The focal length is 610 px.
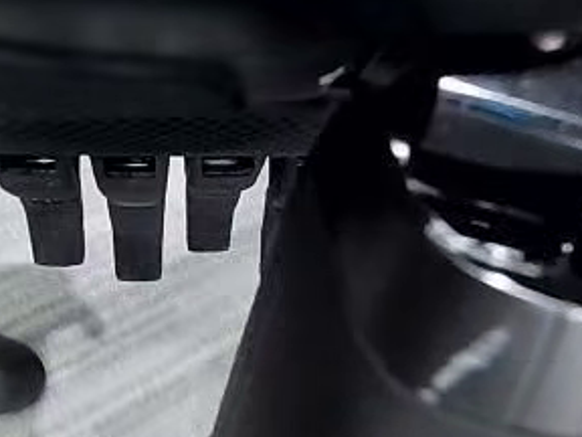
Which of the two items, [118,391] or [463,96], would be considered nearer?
[463,96]

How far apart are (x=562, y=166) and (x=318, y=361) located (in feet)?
0.099

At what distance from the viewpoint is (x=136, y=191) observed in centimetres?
13.3

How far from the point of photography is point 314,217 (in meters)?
0.064

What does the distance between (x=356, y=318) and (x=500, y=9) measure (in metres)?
0.030

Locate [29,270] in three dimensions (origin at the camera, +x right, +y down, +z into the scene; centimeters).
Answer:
(-25.8, 5.1, 57.6)

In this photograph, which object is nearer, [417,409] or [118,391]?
[417,409]

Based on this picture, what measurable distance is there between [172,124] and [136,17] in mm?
30

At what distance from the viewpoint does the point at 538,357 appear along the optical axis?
5.5cm

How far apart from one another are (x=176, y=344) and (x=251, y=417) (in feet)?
1.923

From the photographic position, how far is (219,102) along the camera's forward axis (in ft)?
0.231

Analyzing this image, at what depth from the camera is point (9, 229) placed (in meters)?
0.569

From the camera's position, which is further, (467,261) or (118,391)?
(118,391)

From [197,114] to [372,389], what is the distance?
38 millimetres

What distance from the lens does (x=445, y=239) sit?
2.21 inches

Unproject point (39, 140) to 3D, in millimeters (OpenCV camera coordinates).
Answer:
(-38, -12, 88)

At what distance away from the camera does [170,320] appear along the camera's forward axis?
2.077ft

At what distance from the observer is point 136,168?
121 mm

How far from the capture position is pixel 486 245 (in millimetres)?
58

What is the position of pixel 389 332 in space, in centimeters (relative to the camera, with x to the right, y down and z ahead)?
(0.9, 1.0, 5.7)
